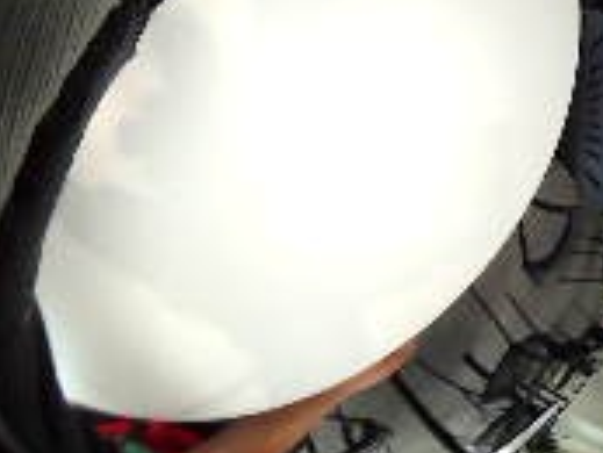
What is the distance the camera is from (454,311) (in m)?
1.62

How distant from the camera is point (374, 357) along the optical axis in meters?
0.16

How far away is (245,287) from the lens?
120 mm

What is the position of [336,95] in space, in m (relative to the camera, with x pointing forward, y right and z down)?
(0.097, 0.014, -0.052)

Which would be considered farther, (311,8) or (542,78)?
(542,78)

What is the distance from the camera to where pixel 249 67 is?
0.283 feet

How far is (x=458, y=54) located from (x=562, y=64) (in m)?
0.16

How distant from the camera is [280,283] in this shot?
123 millimetres

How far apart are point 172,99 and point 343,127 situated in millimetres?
69

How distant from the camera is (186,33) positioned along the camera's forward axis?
76mm

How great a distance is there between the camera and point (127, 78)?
7.8cm

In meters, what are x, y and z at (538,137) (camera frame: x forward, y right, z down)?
(0.145, 0.182, -0.054)

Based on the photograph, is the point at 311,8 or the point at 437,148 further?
the point at 437,148

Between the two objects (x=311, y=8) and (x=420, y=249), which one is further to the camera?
(x=420, y=249)

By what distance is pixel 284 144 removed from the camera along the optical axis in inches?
3.95

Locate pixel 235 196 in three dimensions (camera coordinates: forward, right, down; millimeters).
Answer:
(104, -26, -11)

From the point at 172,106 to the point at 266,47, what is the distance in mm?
43

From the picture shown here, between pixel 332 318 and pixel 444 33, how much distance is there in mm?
159

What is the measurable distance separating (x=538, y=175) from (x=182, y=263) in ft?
0.81

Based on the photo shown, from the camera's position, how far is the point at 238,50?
0.08 metres

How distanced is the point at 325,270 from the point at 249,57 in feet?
0.32
